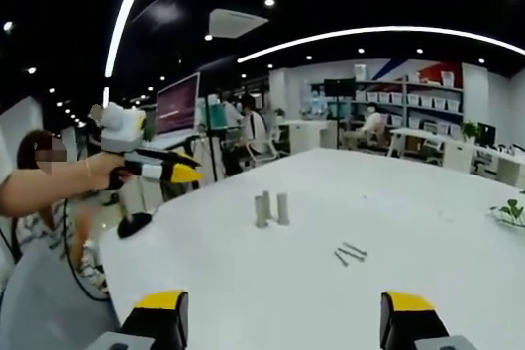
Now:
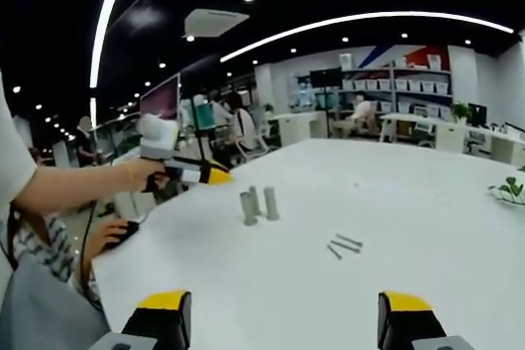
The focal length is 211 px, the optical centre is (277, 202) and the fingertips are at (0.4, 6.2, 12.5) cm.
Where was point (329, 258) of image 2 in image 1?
[335, 265]
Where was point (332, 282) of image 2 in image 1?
[337, 286]
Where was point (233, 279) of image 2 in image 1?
[242, 278]
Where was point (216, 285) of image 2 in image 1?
[224, 282]
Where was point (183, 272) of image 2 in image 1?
[192, 268]
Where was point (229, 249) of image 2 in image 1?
[239, 249]
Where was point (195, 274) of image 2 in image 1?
[204, 271]
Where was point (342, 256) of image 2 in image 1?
[348, 263]
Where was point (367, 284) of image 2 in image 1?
[369, 292]
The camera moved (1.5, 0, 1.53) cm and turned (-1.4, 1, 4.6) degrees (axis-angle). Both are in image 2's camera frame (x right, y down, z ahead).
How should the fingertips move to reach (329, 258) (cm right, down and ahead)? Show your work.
In image 1: (335, 265)
Lens distortion: small
Corrected for the turn = (335, 265) rotated by (1.4, -1, -4.6) degrees = (335, 255)
Shift in x = 335 - 329 = 6 px, too small to triangulate
Depth ~ 29.5 cm
Right of the camera ~ 7.6 cm
Down from the camera ~ 8.2 cm
Offset = (right, down, depth) - fingertips = (7.6, 8.2, 29.5) - (0.4, 6.2, 12.5) = (7.2, 2.0, 17.0) cm
If I closed now, would that point be between the fingertips? no
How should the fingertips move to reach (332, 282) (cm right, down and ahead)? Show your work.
In image 1: (337, 286)
Lens distortion: small
Corrected for the turn = (337, 286) rotated by (1.4, -1, -4.6) degrees = (339, 275)
Shift in x = 339 - 332 = 7 px, too small to triangulate
Depth ~ 25.4 cm
Right of the camera ~ 7.1 cm
Down from the camera ~ 10.3 cm
Offset = (right, down, depth) - fingertips = (7.1, 10.3, 25.4) - (0.4, 6.2, 12.5) = (6.7, 4.1, 12.9) cm
If I closed now, would that point be between the fingertips? no
